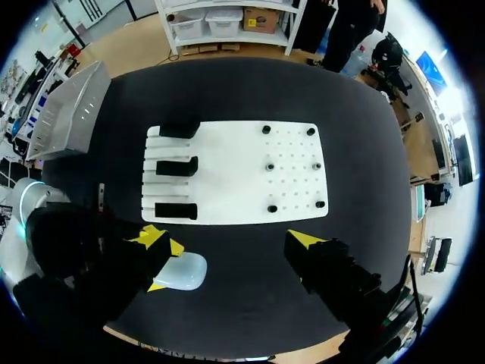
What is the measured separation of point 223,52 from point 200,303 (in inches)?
67.73

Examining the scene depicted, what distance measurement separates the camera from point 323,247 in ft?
0.231

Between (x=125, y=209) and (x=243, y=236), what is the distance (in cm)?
20.1

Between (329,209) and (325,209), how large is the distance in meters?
0.014

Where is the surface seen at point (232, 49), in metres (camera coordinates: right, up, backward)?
(0.001, 1.203, -1.166)

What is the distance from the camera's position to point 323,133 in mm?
248

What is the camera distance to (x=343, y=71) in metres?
1.117

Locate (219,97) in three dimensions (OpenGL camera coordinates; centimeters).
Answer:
(-2.4, 14.2, -26.2)

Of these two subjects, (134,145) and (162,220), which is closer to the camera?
(162,220)

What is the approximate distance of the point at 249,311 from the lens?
0.197m

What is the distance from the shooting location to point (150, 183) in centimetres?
22.7

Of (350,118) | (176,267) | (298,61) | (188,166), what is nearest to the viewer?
(176,267)

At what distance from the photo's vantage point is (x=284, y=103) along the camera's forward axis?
259mm

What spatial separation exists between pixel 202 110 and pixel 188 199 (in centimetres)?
15.2

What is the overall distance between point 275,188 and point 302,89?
0.210 metres

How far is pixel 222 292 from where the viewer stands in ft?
0.671

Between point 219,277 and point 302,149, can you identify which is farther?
point 302,149

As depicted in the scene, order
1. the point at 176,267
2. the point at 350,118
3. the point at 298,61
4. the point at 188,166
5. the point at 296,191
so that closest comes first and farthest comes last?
1. the point at 176,267
2. the point at 188,166
3. the point at 296,191
4. the point at 350,118
5. the point at 298,61

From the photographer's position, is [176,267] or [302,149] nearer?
[176,267]

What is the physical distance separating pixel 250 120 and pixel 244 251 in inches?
7.92

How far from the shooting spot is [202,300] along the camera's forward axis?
0.201 meters

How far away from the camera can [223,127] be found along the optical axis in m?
0.243

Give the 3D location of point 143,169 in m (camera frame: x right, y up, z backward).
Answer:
(-0.144, 0.012, -0.230)
